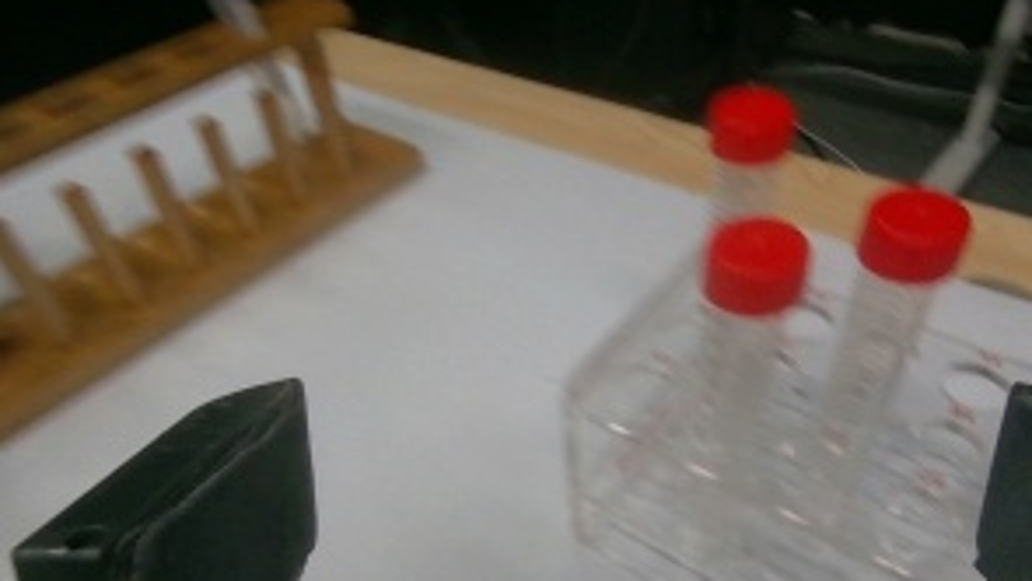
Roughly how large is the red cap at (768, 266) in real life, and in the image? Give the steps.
Physical size: about 1.8 cm
Opposite edges: (708, 266), (806, 266)
Size in pixels = 806 - 708 = 98 px
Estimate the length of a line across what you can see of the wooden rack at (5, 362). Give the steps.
Physical size: about 10.5 cm
Opposite edges: (59, 84), (201, 305)
Size in pixels = sqrt((201 - 59)^2 + (305 - 84)^2) = 263 px
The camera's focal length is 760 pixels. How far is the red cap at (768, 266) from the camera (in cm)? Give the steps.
Distance = focal length * physical size / size in pixels = 760 * 1.8 / 98 = 14.0 cm
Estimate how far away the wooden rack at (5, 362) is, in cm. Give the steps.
Distance = focal length * physical size / size in pixels = 760 * 10.5 / 263 = 30.3 cm
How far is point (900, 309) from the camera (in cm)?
16.1
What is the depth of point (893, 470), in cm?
18.1
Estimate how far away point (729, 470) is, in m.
0.18
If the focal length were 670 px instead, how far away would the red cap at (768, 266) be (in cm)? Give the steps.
Distance = focal length * physical size / size in pixels = 670 * 1.8 / 98 = 12.3 cm
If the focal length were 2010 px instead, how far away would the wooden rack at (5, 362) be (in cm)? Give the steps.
Distance = focal length * physical size / size in pixels = 2010 * 10.5 / 263 = 80.2 cm
